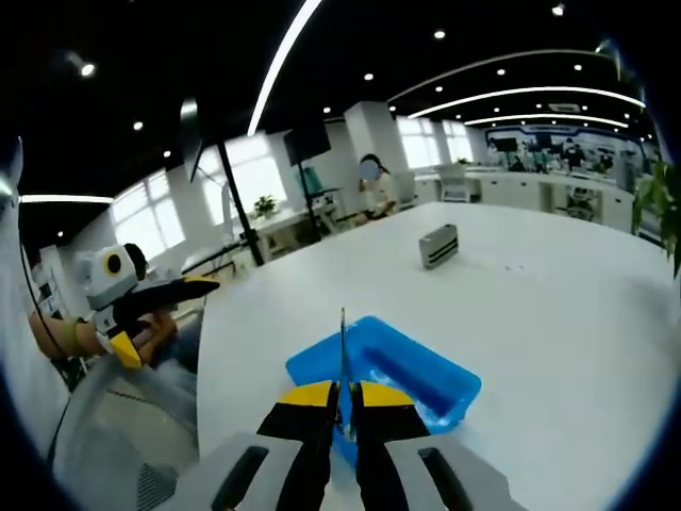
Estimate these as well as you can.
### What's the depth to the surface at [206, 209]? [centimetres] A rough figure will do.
Approx. 356cm

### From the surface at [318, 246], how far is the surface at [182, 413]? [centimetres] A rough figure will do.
Approx. 71cm

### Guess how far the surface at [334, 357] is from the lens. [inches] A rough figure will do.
Approx. 10in

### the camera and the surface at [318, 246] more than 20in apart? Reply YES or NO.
YES

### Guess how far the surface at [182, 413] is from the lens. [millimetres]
Approx. 215mm

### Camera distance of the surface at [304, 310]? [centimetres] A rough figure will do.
Approx. 43cm

